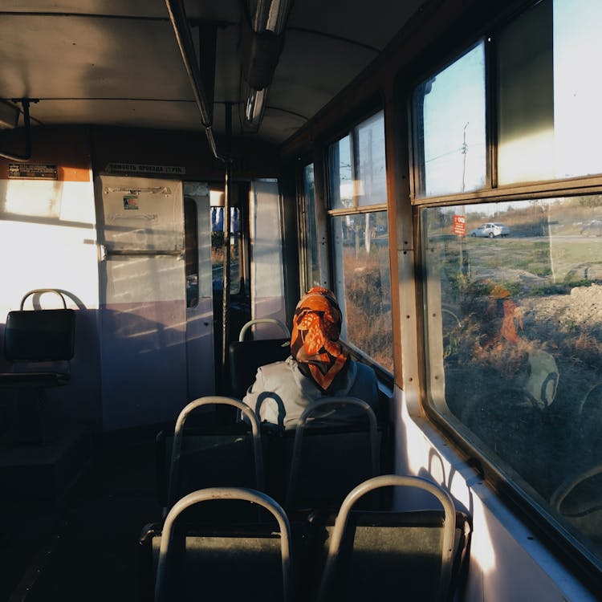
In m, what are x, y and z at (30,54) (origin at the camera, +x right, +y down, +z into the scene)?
(-1.36, -1.24, 2.89)

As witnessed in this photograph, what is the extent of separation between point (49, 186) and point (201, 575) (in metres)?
4.20

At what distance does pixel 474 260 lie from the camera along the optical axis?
2.09m

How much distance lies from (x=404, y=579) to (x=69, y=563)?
242 cm

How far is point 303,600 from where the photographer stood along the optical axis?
1.56 meters

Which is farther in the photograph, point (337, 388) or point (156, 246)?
point (156, 246)

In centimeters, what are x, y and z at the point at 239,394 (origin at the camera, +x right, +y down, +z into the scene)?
(-43, 65, 402)

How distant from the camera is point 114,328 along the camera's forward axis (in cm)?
508

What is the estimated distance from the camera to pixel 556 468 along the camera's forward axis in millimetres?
1630

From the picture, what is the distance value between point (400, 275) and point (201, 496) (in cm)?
157

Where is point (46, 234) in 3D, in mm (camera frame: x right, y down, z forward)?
(-2154, -562, 4871)

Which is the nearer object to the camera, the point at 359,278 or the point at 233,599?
the point at 233,599

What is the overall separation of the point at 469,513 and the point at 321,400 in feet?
2.24

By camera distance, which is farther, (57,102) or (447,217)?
(57,102)

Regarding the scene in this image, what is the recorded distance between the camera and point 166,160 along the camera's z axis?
5156 mm

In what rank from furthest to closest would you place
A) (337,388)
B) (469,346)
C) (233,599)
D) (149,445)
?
(149,445) > (337,388) > (469,346) > (233,599)

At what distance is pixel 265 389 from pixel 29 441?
247 cm

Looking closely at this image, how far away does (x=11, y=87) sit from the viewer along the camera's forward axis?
360cm

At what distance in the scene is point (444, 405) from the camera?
2557mm

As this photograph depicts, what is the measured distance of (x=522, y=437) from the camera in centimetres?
183

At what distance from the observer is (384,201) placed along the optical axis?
9.89 ft

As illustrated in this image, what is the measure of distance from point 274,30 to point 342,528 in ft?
5.13

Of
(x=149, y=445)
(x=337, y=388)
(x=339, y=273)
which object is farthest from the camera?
(x=149, y=445)
